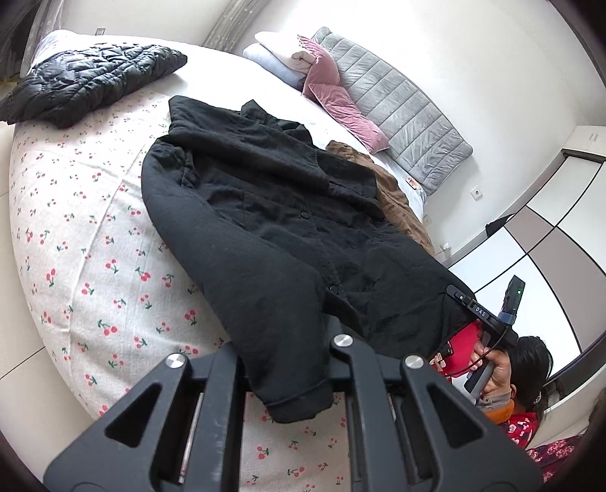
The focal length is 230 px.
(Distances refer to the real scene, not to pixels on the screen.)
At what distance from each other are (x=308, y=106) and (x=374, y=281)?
1.116 metres

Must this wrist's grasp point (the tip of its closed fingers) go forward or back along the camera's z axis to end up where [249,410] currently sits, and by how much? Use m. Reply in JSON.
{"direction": "forward", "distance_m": 0.033}

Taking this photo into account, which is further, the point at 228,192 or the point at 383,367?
the point at 228,192

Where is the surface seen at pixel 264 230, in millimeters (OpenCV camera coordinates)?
(-40, -14, 307)

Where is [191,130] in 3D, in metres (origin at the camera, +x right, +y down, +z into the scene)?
(-0.156, -0.167, 0.301)

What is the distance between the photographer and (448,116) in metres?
1.343

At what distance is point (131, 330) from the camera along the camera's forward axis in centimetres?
14.7

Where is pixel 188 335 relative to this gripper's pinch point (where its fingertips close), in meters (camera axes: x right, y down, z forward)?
(-0.094, 0.048, 0.048)

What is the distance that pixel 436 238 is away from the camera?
5.810 ft

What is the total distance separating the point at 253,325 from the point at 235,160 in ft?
1.059

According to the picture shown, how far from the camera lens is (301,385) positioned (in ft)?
0.220

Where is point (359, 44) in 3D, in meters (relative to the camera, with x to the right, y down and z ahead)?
(0.541, -1.654, 1.390)

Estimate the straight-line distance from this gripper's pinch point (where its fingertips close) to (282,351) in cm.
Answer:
5.7

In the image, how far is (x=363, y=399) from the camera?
0.171ft

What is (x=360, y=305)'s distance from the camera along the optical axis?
328mm

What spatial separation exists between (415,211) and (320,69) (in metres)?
1.131

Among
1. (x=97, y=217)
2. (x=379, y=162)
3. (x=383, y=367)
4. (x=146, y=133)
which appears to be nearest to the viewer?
(x=383, y=367)

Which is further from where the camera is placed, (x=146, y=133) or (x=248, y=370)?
(x=146, y=133)

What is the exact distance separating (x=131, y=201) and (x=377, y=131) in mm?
1500

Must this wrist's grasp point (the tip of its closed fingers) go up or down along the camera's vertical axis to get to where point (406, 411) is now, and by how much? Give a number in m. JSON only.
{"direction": "down", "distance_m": 0.019}

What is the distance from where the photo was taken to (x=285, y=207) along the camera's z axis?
0.364m

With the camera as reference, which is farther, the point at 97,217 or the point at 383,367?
the point at 97,217

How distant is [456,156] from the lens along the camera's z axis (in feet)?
4.506

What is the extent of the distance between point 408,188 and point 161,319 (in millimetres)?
1483

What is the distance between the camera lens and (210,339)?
189 millimetres

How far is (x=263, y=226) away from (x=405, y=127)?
166.8 centimetres

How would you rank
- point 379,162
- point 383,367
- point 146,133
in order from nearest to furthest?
point 383,367 < point 146,133 < point 379,162
